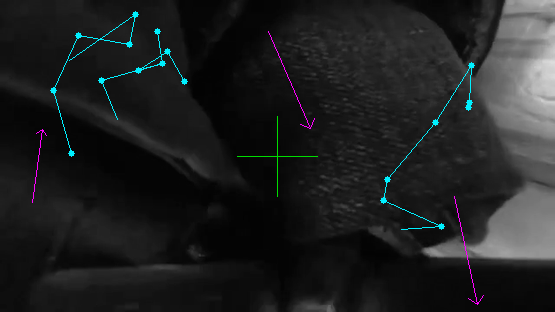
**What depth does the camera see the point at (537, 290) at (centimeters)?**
3.7 centimetres

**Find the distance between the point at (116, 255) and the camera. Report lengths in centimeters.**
6.6 centimetres

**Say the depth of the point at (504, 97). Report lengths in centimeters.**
7.2 centimetres

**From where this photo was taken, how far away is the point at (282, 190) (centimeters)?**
7.4 centimetres

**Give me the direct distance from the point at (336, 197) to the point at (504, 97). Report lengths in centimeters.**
5.1 centimetres

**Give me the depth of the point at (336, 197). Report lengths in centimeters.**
7.1 centimetres

